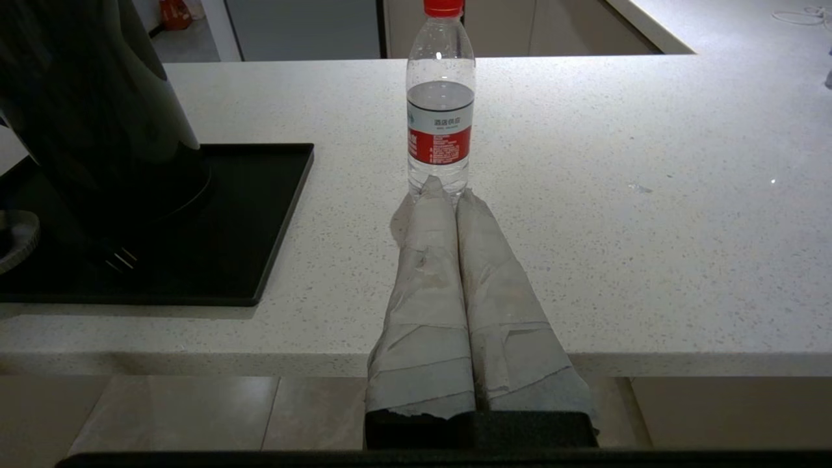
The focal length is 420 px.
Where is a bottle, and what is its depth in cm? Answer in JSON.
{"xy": [440, 62], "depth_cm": 34.5}
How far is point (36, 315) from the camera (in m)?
0.352
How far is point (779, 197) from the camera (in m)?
0.448
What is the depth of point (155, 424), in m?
1.052
